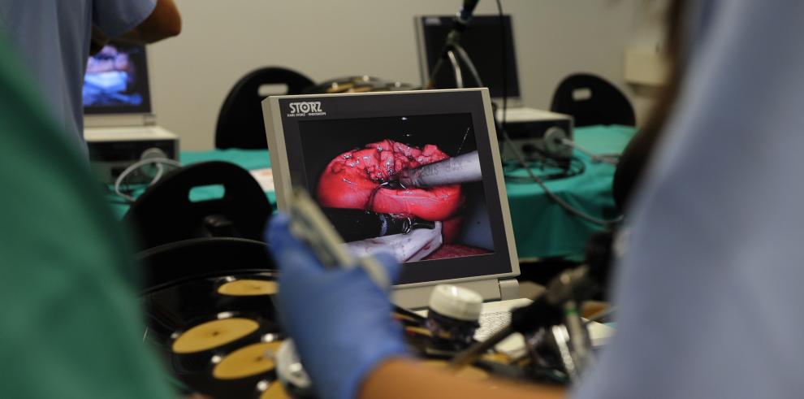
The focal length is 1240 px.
(1) How much extra distance from the camera does the yellow marked disc seen at x=213, y=335 have compared with the spot at x=800, y=301, in meters?
Solution: about 0.47 m
(2) What's the range from the camera to the spot at x=109, y=275, in meters?
Solution: about 0.94 m
(3) nearer the camera? the spot at x=5, y=281 or the monitor stand seen at x=478, y=287
Solution: the spot at x=5, y=281
